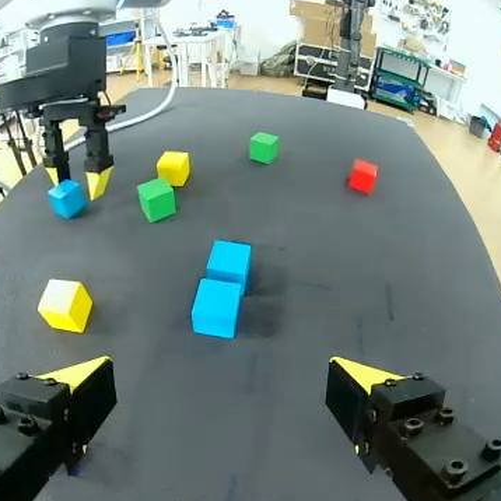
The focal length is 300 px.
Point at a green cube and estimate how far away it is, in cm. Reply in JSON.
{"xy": [156, 195], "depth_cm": 27.9}
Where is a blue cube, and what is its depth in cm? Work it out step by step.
Location: (217, 300)
Opposite edges: (211, 334), (220, 282)
Size in the image = √((220 - 211)² + (334 - 282)²) = 53 px
Actual size ≈ 3.8 cm
Depth = focal length × actual size / size in the image = 300 × 3.8 / 53 = 21.5 cm
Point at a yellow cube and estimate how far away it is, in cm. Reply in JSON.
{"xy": [65, 304], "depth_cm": 19.1}
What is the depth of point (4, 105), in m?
0.176
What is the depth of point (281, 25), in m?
2.922
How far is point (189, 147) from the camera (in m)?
0.405
